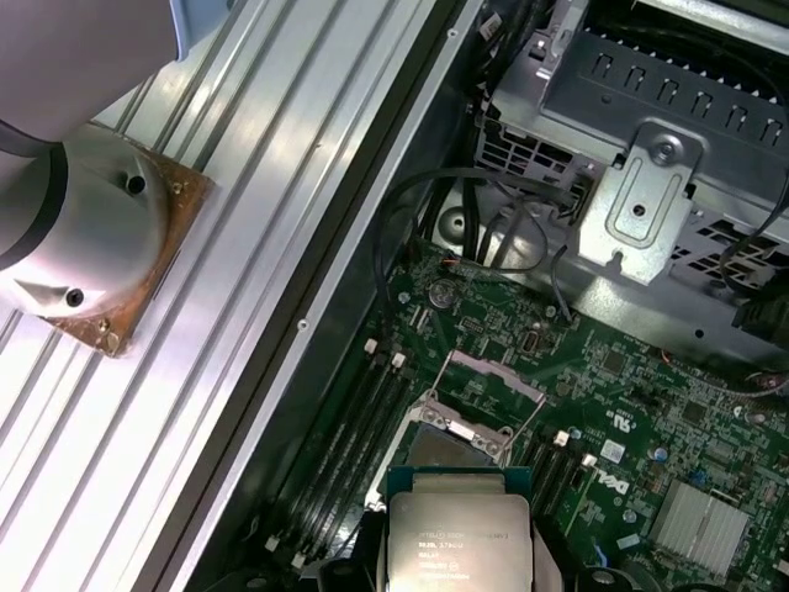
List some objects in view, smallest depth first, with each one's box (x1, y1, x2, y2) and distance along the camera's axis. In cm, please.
- black cable: [486, 0, 534, 96]; 24.5 cm
- black cable: [509, 0, 547, 64]; 24.6 cm
- black cable: [371, 168, 574, 333]; 24.9 cm
- silver heatsink: [650, 480, 748, 576]; 29.9 cm
- black memory slot: [529, 442, 551, 491]; 31.9 cm
- green computer motherboard: [277, 243, 789, 591]; 32.0 cm
- black memory slot: [298, 366, 392, 548]; 32.9 cm
- black memory slot: [312, 379, 409, 556]; 33.0 cm
- black memory slot: [286, 356, 391, 539]; 33.4 cm
- black cable: [493, 183, 549, 271]; 34.8 cm
- black cable: [476, 212, 504, 265]; 36.0 cm
- black cable: [462, 179, 480, 259]; 36.3 cm
- black cable: [419, 179, 455, 240]; 36.8 cm

